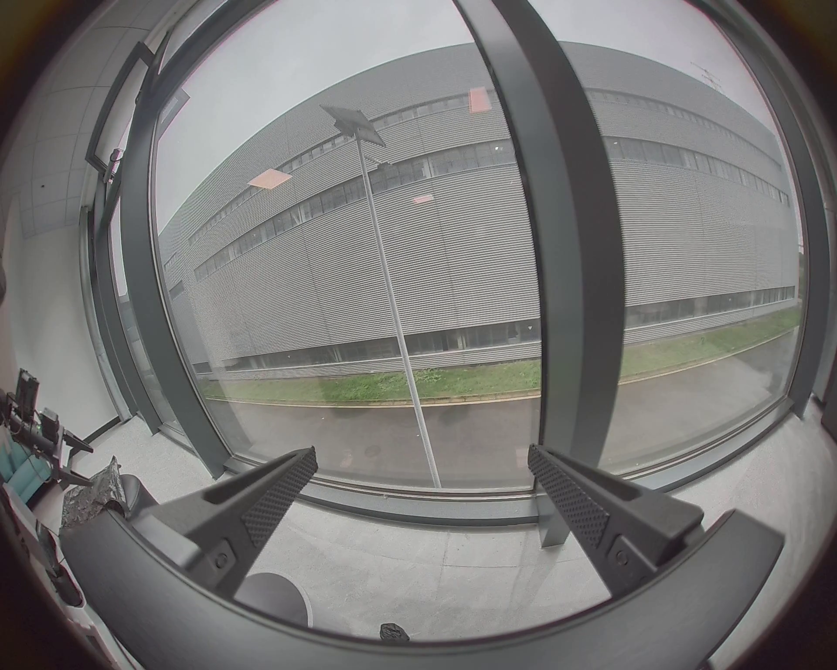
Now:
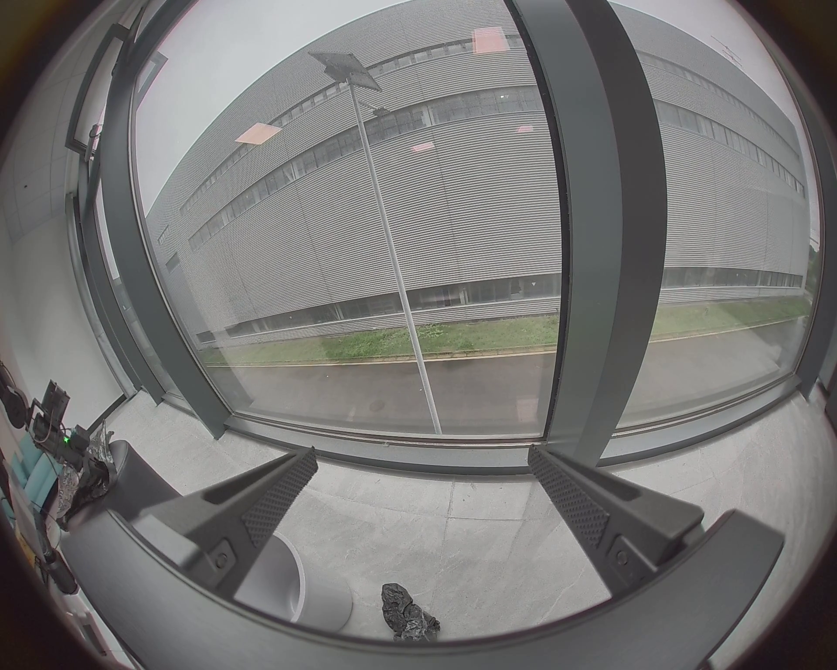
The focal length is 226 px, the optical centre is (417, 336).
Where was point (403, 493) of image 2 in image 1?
[400, 542]
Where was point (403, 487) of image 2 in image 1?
[401, 536]
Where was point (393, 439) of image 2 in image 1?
[391, 491]
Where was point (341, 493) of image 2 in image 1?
[340, 541]
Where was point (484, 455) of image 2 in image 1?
[477, 508]
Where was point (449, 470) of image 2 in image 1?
[444, 522]
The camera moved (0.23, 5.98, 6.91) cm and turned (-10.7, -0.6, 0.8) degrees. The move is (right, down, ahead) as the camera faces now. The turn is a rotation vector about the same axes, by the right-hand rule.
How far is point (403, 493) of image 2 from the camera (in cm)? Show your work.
Match in image 1: (400, 542)
Lens distortion: too large to triangulate
Depth by eye ≈ 53.6 cm
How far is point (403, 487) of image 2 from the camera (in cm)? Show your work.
Match in image 1: (401, 536)
Lens distortion: too large to triangulate
Depth by eye ≈ 55.1 cm
